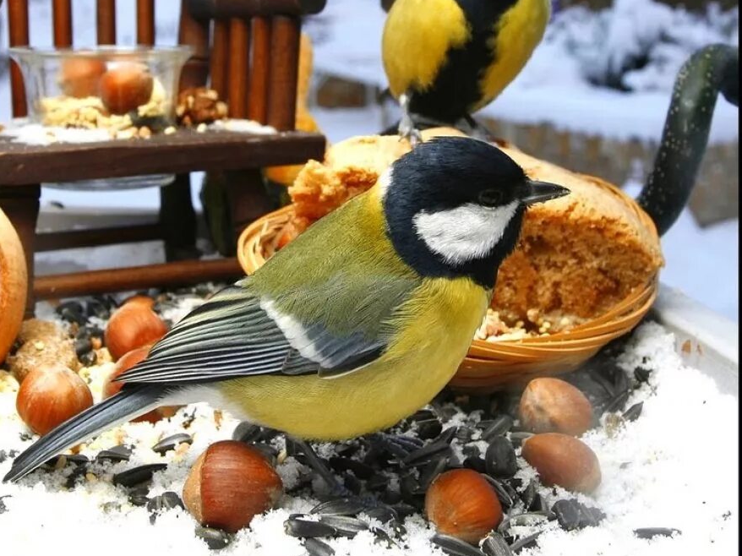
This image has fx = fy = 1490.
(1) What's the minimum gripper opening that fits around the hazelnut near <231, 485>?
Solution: 0.020 meters
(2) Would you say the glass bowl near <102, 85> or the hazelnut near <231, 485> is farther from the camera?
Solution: the glass bowl
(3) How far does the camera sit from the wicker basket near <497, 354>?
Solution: 0.363 meters
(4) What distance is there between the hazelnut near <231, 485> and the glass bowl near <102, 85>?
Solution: 0.186 meters
